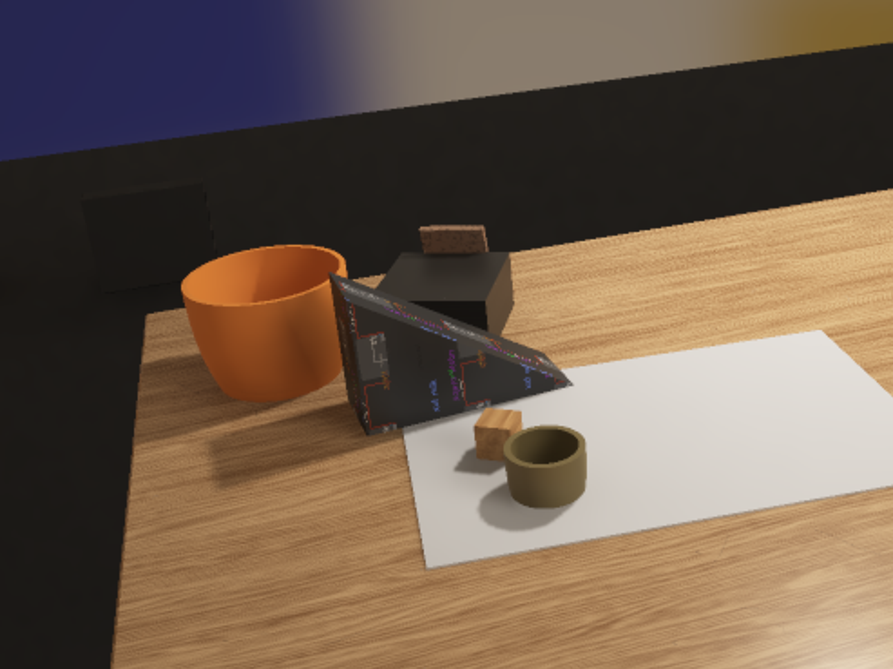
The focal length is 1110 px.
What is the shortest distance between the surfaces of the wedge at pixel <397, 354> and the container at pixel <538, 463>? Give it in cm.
9
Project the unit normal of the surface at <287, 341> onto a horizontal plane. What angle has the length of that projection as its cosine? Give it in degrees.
6
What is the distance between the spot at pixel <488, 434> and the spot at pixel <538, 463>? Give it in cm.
4
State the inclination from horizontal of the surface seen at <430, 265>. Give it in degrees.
0
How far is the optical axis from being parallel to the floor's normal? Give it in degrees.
66
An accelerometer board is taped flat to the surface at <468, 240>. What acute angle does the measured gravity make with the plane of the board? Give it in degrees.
17
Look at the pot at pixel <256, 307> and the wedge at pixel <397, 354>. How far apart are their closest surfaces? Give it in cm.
2
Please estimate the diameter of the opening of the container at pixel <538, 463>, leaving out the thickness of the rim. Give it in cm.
4
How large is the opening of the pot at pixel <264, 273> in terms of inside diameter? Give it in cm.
11
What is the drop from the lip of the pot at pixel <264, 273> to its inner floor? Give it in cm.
8
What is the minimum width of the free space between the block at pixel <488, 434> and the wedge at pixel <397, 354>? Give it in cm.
4
